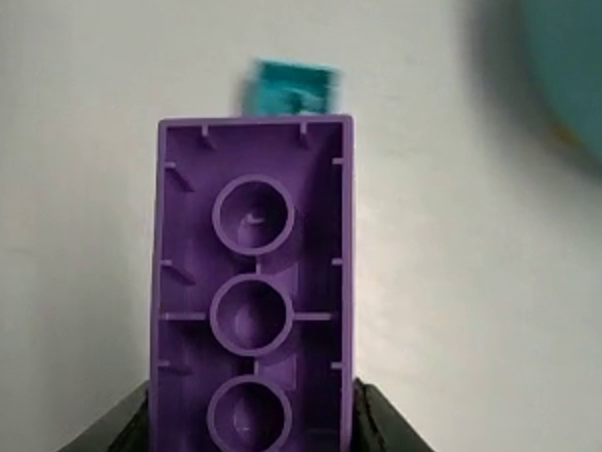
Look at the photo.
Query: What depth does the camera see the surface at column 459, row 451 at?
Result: 12.8 inches
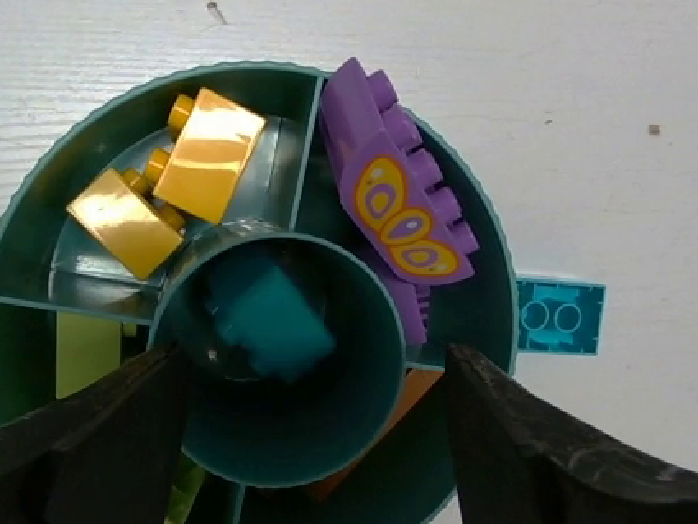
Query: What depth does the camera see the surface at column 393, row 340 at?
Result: 6.3 inches
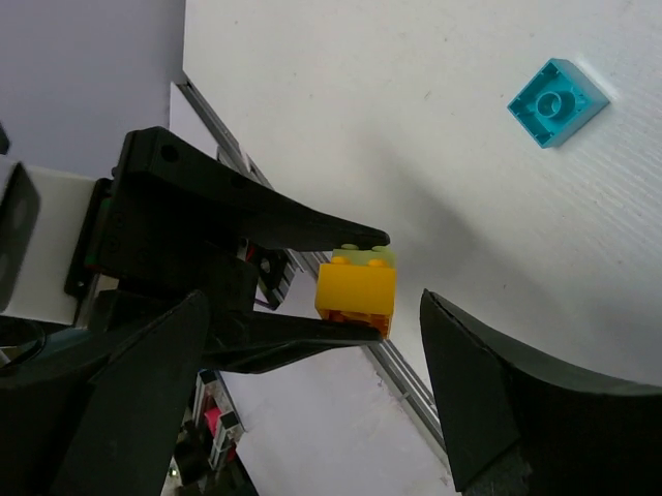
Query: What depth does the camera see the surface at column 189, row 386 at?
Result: 5.1 inches
